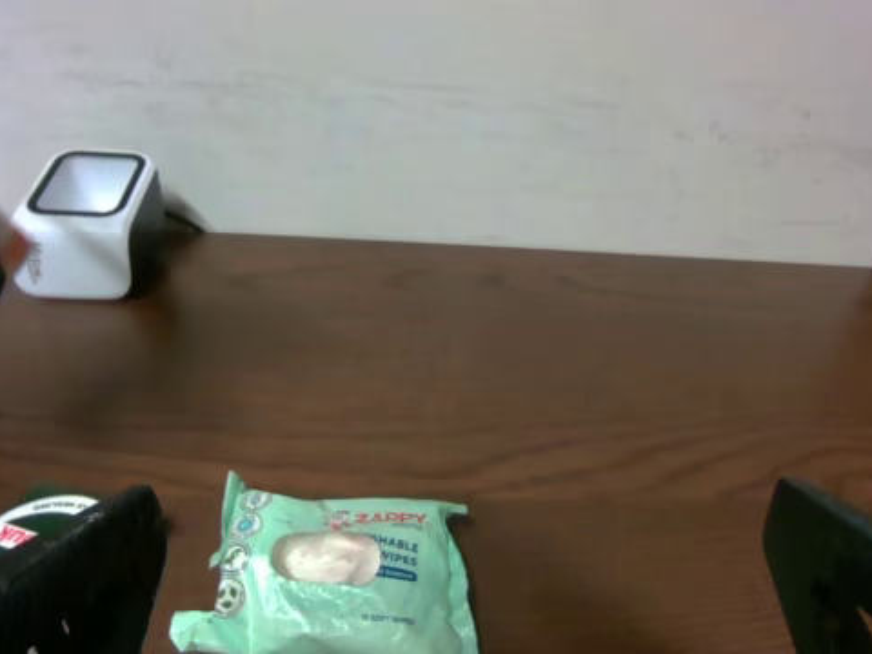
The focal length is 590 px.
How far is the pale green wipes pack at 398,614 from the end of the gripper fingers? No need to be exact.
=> Roughly 154 mm
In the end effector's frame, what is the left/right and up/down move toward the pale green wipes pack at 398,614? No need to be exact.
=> Left 23 mm / down 125 mm
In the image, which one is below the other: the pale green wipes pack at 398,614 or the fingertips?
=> The pale green wipes pack at 398,614
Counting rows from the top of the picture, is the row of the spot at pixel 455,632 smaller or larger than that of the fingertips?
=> Larger
